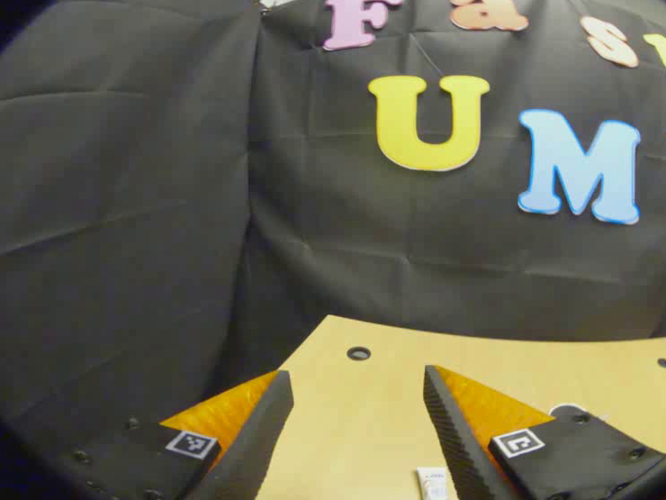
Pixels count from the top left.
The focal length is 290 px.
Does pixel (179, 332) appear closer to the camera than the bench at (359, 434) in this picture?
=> No.
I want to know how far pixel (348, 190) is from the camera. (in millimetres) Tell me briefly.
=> The z-distance from the camera to pixel (348, 190) is 985 millimetres.
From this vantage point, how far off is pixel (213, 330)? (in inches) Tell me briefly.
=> The distance from the camera to pixel (213, 330) is 43.0 inches.
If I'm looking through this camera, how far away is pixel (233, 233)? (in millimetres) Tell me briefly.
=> Along the camera's viewing axis, pixel (233, 233) is 1151 millimetres out.
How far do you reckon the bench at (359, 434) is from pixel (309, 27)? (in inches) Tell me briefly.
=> Measured in 3D, the distance from the bench at (359, 434) to pixel (309, 27) is 61.2 inches.
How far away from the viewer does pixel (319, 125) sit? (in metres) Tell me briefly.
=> Pixel (319, 125) sits 0.998 metres from the camera.
